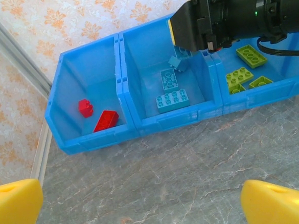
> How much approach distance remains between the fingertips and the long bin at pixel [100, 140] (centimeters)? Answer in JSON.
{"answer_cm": 24.8}
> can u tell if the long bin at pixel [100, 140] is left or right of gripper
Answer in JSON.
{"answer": "left"}
